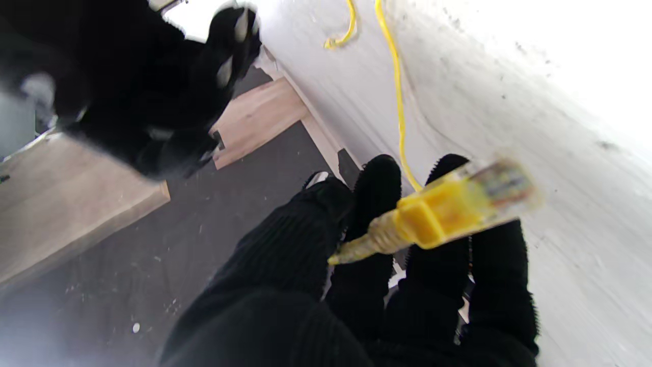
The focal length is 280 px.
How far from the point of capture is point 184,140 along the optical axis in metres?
0.151

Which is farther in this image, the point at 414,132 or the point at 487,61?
the point at 414,132

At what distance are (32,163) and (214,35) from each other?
52.45 inches

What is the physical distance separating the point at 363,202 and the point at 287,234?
0.052 meters

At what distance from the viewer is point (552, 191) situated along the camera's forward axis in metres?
0.178

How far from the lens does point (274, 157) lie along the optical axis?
806mm

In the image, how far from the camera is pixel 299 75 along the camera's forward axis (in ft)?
2.033

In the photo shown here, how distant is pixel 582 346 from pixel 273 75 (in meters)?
0.935

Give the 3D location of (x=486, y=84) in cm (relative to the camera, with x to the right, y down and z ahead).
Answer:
(10.3, -6.4, 17.6)

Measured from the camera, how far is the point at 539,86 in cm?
14.4

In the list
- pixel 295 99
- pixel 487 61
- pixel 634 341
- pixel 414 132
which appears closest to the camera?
pixel 487 61

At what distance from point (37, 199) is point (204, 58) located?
3.901 ft

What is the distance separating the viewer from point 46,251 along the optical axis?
818 millimetres

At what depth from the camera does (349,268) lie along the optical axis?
0.377 ft

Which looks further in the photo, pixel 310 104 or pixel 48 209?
pixel 48 209

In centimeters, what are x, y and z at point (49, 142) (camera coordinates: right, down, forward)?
(-105.2, -16.2, 104.4)

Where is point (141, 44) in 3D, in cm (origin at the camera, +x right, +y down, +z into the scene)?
(-10.1, -7.8, 15.2)

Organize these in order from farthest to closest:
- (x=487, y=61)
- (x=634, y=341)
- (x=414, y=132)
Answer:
(x=414, y=132)
(x=634, y=341)
(x=487, y=61)

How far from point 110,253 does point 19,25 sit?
85.2 cm

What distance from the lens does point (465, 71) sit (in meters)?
0.184

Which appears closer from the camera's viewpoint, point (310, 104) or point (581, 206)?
point (581, 206)

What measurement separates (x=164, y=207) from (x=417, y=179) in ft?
2.426

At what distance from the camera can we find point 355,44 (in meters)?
0.301
